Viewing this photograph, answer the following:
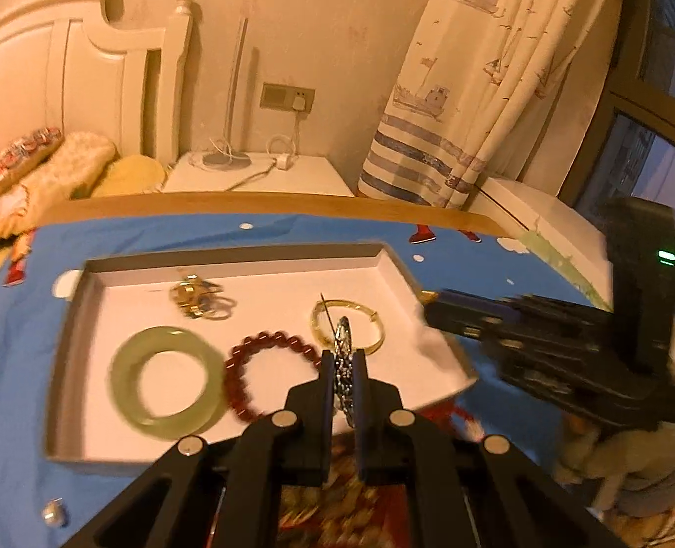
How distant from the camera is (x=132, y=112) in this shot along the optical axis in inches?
27.54

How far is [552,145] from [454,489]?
918 mm

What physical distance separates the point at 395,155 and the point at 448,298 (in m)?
0.683

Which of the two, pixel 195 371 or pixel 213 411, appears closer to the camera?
pixel 213 411

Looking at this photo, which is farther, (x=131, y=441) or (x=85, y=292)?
(x=85, y=292)

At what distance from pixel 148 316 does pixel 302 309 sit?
13.0cm

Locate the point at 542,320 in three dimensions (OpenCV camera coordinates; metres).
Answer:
(0.131, 0.029, 0.162)

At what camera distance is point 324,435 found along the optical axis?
71 mm

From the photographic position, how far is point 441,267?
1.181 feet

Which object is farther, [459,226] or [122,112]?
[122,112]

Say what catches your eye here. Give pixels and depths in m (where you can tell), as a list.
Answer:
- white tray (241, 262): 0.263 m
- gold bangle (375, 335)
- silver filigree ornament (344, 351)
- dark red bead bracelet (266, 370)
- green jade bangle (167, 383)

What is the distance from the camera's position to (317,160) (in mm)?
1011

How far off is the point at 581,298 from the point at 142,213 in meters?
0.650

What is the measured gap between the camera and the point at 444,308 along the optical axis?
0.177m

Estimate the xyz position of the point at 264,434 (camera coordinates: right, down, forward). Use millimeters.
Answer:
(-18, 39, 66)

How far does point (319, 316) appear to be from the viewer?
0.832 ft

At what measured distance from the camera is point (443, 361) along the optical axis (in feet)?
0.764

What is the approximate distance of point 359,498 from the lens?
139mm
